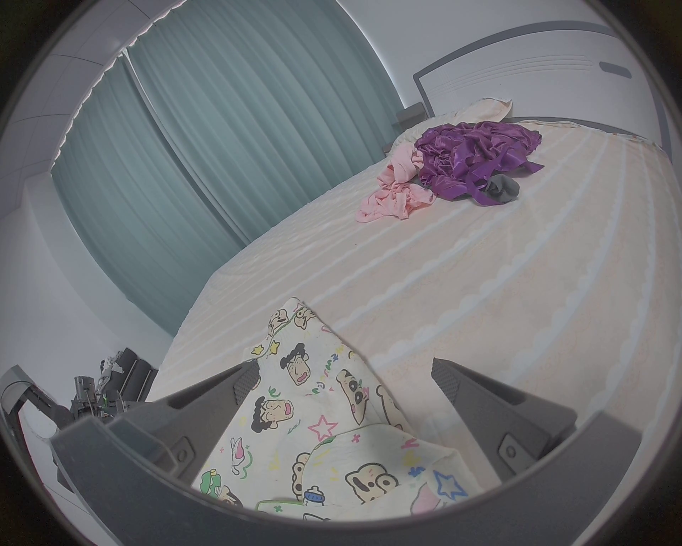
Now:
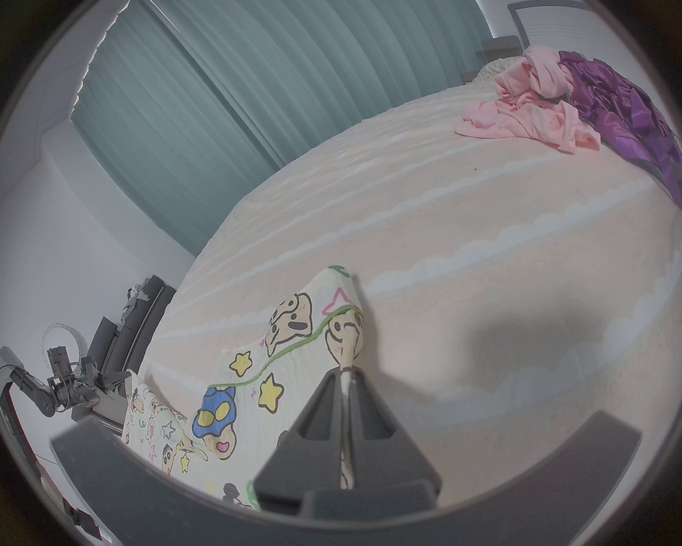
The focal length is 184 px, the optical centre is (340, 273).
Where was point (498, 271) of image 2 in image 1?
[351, 284]
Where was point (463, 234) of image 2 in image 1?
[343, 276]
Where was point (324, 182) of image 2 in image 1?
[286, 259]
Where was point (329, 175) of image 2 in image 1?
[288, 254]
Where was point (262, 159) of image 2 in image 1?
[228, 236]
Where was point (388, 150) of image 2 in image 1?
[321, 235]
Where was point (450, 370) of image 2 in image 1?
[335, 315]
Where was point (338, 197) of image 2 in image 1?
[295, 268]
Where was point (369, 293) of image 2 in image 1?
[311, 304]
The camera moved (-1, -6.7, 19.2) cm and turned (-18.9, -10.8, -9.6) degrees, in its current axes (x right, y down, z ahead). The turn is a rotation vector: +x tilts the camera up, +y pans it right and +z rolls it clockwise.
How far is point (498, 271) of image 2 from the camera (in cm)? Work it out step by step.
Match in image 1: (351, 284)
Lens distortion: too large to triangulate
Depth by eye ≈ 8.1 cm
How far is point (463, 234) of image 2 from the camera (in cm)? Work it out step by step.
Match in image 1: (343, 276)
Lens distortion: too large to triangulate
Depth by eye ≈ 10.6 cm
